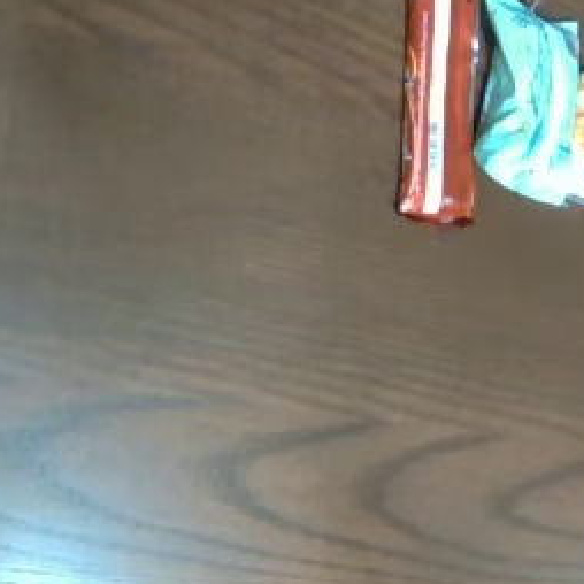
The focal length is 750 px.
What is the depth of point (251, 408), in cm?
42.6
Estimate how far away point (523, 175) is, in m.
0.459
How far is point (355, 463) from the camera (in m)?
0.446
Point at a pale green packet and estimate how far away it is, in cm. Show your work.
Location: (529, 104)
Opposite edges: (522, 195), (532, 9)
Apparent span = √((532 − 522)² + (195 − 9)²) = 186 px
Actual span ≈ 11.3 cm
Distance = focal length × actual span ÷ apparent span = 750 × 11.3 ÷ 186 = 45.6 cm
